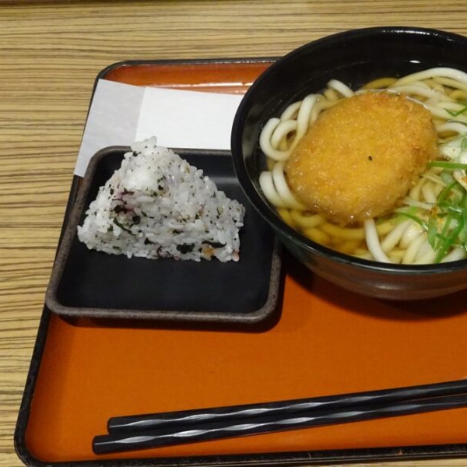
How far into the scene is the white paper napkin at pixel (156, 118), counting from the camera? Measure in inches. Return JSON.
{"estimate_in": 19.1}
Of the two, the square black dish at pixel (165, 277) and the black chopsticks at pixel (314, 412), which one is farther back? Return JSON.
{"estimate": "square black dish"}
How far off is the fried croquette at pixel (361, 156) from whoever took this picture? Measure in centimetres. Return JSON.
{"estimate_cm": 39.6}
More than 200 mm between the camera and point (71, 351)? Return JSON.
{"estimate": true}
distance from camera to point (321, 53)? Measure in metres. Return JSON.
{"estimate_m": 0.426}
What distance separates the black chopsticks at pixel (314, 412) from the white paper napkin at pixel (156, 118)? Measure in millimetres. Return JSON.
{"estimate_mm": 211}
